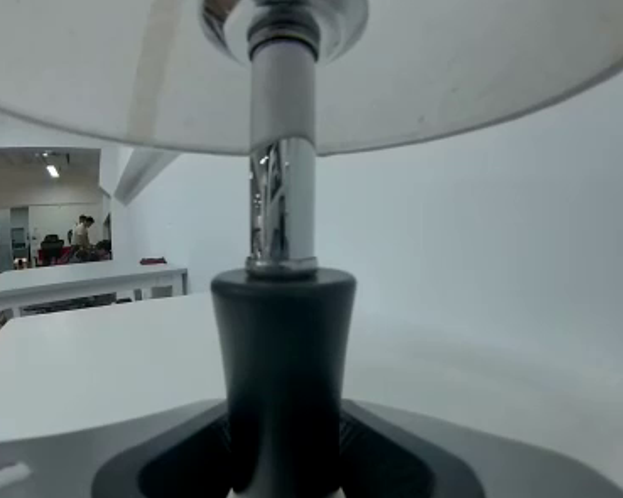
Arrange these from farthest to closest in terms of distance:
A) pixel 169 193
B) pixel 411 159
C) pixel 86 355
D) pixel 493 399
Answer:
pixel 169 193, pixel 411 159, pixel 86 355, pixel 493 399

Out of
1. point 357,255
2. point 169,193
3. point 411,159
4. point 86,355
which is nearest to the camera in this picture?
point 86,355

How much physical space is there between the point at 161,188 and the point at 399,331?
4.969ft

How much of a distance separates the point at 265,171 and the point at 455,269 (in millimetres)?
326

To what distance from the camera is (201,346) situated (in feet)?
0.965

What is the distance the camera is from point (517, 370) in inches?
9.33

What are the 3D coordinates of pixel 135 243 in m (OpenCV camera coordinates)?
(-1.553, -0.074, 1.970)

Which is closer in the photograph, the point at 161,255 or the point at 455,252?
the point at 455,252

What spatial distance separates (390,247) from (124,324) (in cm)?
45.1

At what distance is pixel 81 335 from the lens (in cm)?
28.0

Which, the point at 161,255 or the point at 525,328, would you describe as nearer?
the point at 525,328

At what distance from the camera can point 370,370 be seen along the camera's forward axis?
253mm

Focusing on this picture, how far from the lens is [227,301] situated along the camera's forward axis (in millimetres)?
69

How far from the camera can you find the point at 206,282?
0.911 meters

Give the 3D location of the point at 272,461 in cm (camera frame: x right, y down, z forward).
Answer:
(-1.2, 6.9, 6.5)

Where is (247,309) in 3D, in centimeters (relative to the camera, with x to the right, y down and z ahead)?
(-1.7, 1.6, 6.5)

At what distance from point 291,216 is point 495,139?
338mm

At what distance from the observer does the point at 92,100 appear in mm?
88

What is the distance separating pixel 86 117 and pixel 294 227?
0.394 feet

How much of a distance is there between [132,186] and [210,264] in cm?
195.1

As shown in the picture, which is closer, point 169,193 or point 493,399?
point 493,399

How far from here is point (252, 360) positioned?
0.215 feet

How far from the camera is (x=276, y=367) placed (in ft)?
0.211
